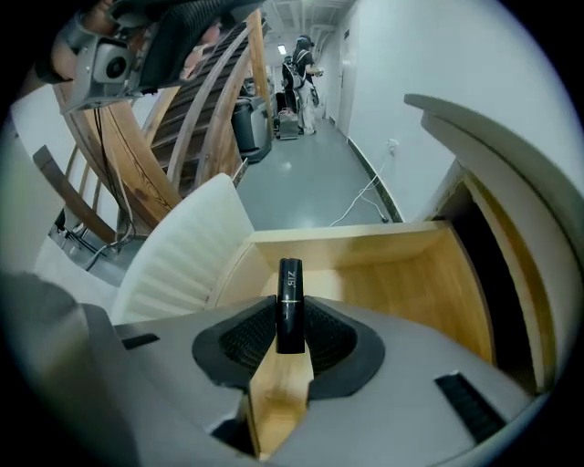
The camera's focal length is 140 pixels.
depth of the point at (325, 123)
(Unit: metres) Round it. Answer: 2.52 metres.
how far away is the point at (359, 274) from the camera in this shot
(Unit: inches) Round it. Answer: 8 inches.
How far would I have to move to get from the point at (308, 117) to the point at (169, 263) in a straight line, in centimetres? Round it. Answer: 287 centimetres.
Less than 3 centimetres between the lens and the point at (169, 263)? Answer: No.
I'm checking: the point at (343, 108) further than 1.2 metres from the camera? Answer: Yes.
